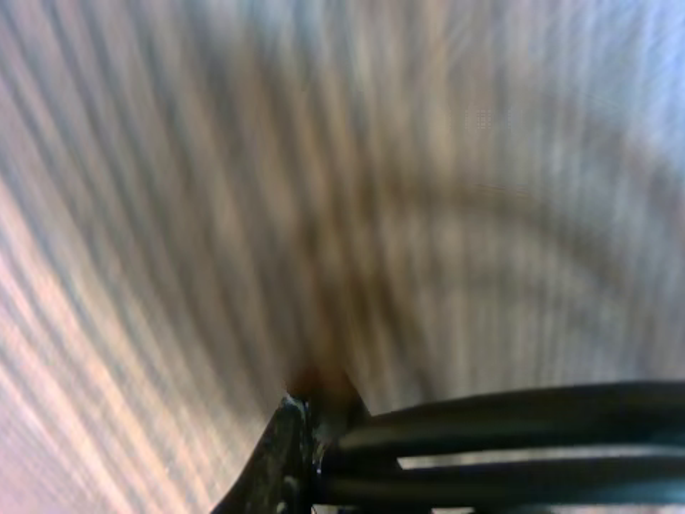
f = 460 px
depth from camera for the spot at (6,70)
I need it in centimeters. Maybe 6.6 cm.
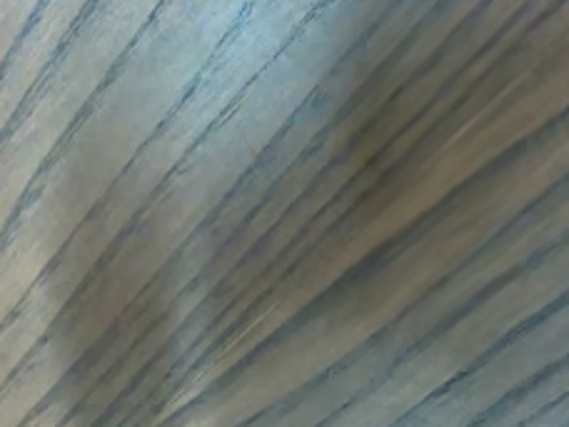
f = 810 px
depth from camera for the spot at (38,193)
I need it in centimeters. Maybe 15.4 cm.
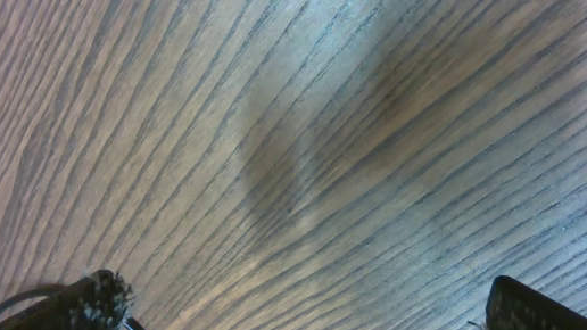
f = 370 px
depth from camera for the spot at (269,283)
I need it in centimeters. Maybe 18.2 cm.
